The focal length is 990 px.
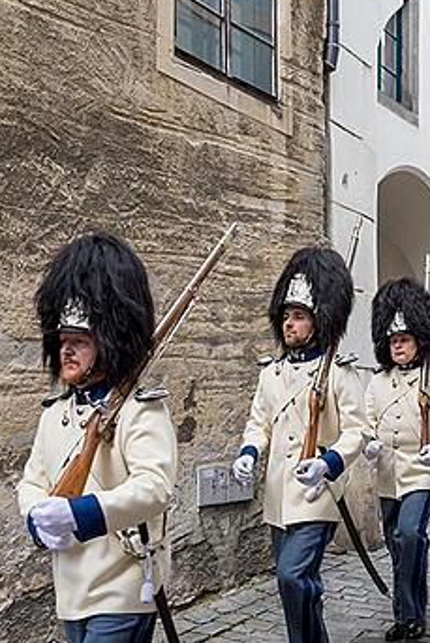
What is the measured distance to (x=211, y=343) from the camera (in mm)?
5785

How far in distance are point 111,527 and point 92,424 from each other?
12.8 inches

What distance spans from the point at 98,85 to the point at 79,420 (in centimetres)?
250

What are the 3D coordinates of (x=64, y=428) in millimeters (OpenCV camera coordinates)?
(-446, 319, 2964)

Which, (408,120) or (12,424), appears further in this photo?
(408,120)

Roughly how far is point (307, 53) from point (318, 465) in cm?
377

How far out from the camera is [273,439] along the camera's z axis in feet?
14.1

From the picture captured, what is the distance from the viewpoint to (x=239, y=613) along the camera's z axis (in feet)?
17.9

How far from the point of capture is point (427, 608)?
552cm

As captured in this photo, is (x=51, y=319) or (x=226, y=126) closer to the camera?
(x=51, y=319)

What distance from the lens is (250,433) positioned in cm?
435

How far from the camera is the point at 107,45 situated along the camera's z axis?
505 cm

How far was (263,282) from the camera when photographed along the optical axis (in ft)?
20.7

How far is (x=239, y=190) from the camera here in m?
6.07

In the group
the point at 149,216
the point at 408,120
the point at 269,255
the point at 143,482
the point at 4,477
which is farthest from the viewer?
the point at 408,120

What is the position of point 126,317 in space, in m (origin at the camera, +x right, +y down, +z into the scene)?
(-0.26, -0.01, 2.92)

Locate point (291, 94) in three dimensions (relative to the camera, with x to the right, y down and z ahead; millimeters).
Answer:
(506, -1475, 6637)

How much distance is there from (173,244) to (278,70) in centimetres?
169

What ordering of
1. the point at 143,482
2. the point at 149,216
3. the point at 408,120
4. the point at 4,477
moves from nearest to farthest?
the point at 143,482
the point at 4,477
the point at 149,216
the point at 408,120

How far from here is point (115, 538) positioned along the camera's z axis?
2807 mm

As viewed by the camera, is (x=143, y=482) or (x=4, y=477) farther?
(x=4, y=477)

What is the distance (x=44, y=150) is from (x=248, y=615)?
2.71 metres

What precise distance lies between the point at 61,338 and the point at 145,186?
2424mm
